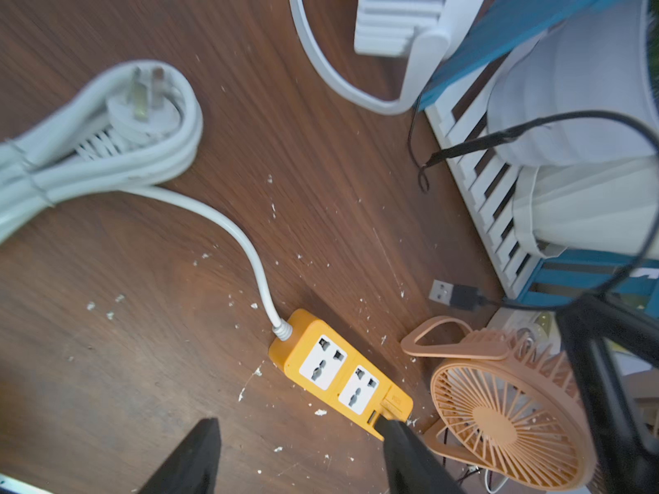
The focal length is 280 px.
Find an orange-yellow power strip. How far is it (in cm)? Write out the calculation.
Pixel: (314, 357)
Endpoints: (321, 399), (361, 353)
Size in the image = √((361 − 321)² + (399 − 353)²) = 61 px
True size ≈ 4.9 cm
Distance = focal length × true size / size in the image = 280 × 4.9 / 61 = 22.5 cm
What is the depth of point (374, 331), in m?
0.287
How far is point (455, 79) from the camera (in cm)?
22.1
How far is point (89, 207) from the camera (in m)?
0.161
